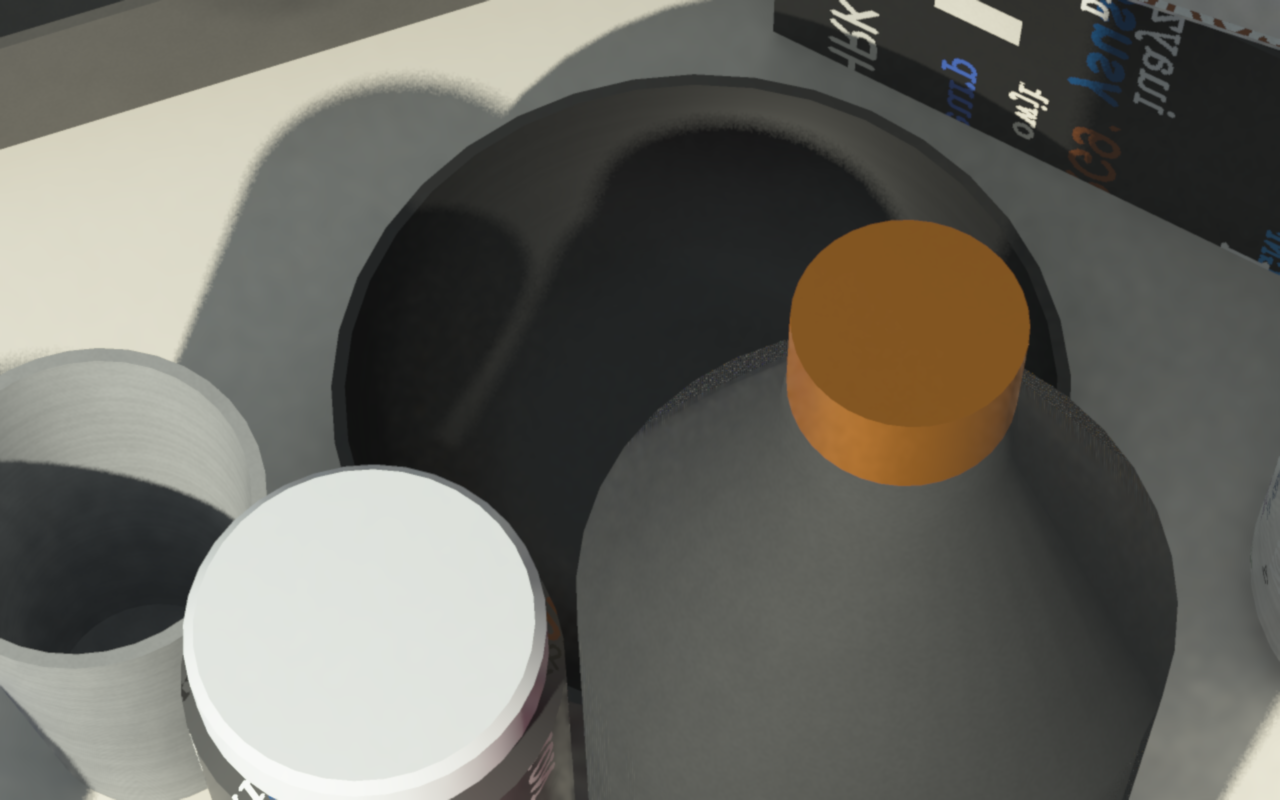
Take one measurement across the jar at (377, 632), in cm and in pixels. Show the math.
Physical size ≈ 6.9 cm
Opposite edges: (183, 632), (561, 632)
Size in the image = 561 - 183 = 378 px
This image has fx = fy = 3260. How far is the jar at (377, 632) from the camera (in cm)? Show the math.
Depth = focal length * physical size / size in the image = 3260 * 6.9 / 378 = 59.5 cm
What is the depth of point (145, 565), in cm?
71.6
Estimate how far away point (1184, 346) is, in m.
0.763
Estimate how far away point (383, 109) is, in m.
0.797
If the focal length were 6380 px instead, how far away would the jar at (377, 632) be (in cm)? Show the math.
Depth = focal length * physical size / size in the image = 6380 * 6.9 / 378 = 116.5 cm
